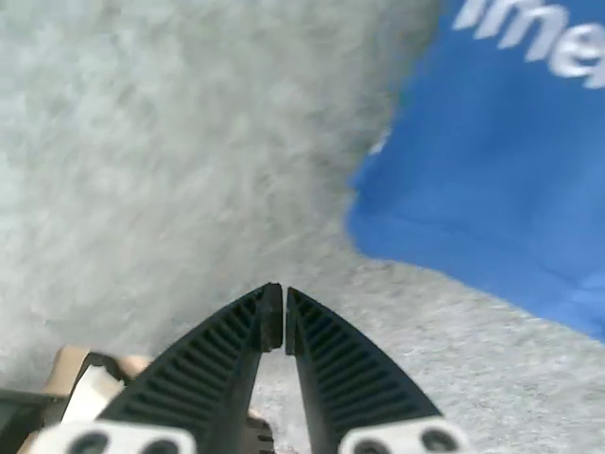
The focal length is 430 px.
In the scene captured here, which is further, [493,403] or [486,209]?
[493,403]

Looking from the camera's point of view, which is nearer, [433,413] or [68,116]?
[433,413]

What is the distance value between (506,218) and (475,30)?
64mm

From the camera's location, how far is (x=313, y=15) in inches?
5.64

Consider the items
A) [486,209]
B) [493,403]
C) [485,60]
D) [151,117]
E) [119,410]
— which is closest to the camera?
[119,410]

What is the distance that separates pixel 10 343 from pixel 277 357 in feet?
0.545

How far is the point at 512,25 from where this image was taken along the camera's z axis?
0.117 m

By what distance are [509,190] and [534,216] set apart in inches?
0.57

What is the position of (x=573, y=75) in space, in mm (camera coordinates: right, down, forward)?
(76, -44, 123)

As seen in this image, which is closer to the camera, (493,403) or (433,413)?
(433,413)

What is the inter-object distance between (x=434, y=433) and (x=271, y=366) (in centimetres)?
17.6

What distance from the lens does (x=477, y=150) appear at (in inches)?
5.34

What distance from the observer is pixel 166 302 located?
8.77 inches

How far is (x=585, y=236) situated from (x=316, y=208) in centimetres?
10.0

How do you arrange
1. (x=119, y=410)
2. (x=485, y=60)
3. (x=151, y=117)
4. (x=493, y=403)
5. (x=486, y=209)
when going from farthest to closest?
(x=493, y=403)
(x=151, y=117)
(x=486, y=209)
(x=485, y=60)
(x=119, y=410)

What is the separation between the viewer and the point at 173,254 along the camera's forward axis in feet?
0.675

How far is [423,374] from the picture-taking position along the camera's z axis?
0.232 m

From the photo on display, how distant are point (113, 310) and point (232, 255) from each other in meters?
0.081

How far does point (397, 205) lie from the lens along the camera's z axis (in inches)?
5.62

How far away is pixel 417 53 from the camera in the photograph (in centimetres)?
14.6

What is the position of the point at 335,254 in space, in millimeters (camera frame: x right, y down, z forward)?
(11, 13, 195)

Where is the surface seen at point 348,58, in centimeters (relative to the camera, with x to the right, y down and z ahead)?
(1.3, -5.9, 14.9)

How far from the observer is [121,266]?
0.701 feet
